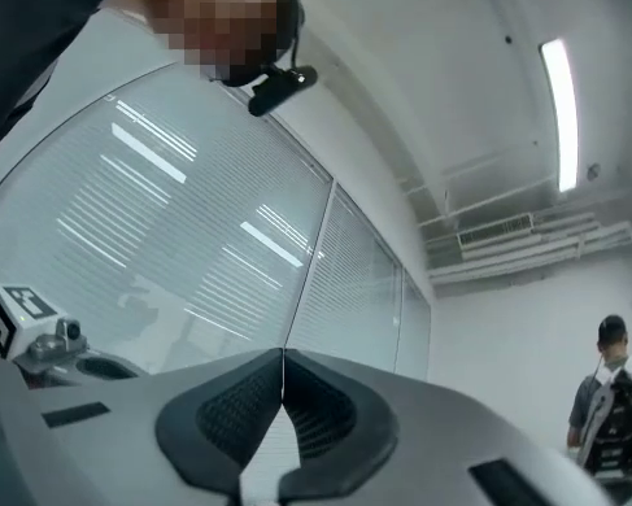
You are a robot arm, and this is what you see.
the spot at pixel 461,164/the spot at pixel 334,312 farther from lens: The spot at pixel 461,164
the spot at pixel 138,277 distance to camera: 39.8 centimetres
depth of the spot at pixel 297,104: 111.4 centimetres
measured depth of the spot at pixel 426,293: 222.4 centimetres
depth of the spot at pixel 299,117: 108.4 centimetres
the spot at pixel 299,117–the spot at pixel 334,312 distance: 115.1 centimetres
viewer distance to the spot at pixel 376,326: 122.8 centimetres
